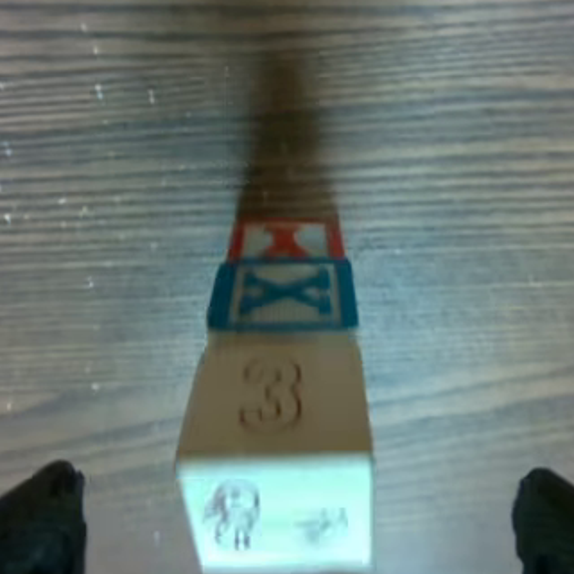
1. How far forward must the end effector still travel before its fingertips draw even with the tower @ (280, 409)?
Around 1.0 centimetres
